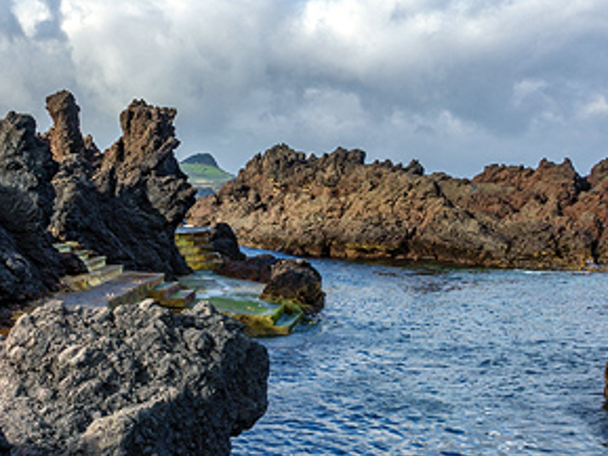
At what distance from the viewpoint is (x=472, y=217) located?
52.3m

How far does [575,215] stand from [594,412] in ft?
147

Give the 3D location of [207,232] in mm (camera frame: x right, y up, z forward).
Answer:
(-4936, -238, 36979)

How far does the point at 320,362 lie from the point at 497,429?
17.2ft

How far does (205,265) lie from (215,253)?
2.14 m

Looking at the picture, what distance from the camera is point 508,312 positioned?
83.3ft

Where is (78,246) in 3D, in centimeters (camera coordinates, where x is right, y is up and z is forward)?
(-561, -48, 1797)

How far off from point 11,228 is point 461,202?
5027cm

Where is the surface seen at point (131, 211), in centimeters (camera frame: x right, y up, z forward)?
(-616, 58, 2587)

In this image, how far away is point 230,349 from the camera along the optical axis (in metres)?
5.30

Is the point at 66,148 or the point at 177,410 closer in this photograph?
the point at 177,410

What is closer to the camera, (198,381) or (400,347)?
(198,381)

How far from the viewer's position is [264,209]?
69.9 m

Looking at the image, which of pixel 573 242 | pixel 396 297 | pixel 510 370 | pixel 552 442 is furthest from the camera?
pixel 573 242

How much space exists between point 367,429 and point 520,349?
27.5ft

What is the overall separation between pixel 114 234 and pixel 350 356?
1010cm

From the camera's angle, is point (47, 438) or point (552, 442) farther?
point (552, 442)

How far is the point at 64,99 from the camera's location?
127 feet

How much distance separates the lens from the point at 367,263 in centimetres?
4824

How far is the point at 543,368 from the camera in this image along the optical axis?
52.2ft

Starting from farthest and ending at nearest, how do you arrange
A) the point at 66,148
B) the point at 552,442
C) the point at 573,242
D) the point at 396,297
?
1. the point at 573,242
2. the point at 66,148
3. the point at 396,297
4. the point at 552,442

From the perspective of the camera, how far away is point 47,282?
13.7 meters

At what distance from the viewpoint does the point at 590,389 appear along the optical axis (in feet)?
45.6
